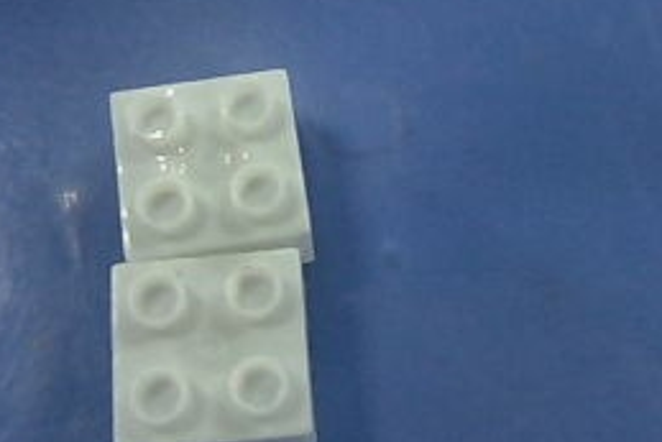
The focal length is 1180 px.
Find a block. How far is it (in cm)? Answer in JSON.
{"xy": [213, 381], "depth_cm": 19.5}
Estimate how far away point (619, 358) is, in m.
0.219
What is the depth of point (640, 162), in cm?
23.4
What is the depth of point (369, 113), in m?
0.235
